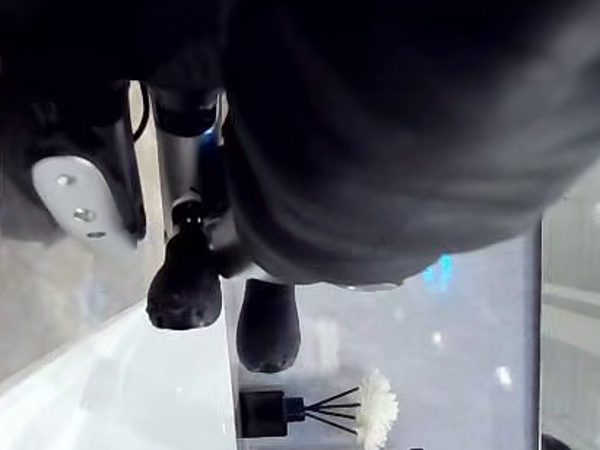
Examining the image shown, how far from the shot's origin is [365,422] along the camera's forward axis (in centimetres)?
40.9

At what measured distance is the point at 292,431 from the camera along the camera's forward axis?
1.432 ft

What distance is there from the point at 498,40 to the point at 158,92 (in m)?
0.079

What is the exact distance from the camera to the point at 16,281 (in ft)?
0.353

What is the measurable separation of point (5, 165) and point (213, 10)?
60 mm

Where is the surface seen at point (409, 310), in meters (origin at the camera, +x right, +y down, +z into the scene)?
(0.109, 0.087, 0.449)

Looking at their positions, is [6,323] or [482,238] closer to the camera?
[482,238]

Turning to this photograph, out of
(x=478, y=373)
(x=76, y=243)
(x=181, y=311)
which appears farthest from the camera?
(x=478, y=373)

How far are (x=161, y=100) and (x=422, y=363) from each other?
1.365 ft

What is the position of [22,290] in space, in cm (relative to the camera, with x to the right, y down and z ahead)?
(-7.6, 1.7, 11.2)

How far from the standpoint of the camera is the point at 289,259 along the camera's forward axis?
0.075 meters

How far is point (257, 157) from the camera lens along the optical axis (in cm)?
6.3

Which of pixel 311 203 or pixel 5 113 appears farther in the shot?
pixel 5 113

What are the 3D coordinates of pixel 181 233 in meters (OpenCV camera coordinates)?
(-0.033, 0.002, 0.121)

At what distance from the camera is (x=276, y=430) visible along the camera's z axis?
422 mm

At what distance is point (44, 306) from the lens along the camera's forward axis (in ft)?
0.411

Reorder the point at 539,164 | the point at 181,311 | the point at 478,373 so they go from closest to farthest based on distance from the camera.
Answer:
the point at 539,164 → the point at 181,311 → the point at 478,373

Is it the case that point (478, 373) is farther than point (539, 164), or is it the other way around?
point (478, 373)

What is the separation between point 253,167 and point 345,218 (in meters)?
0.015

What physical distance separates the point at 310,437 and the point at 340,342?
10.5cm

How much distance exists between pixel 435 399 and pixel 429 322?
0.270ft

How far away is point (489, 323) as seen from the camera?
0.456m

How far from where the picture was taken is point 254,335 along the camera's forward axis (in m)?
0.117
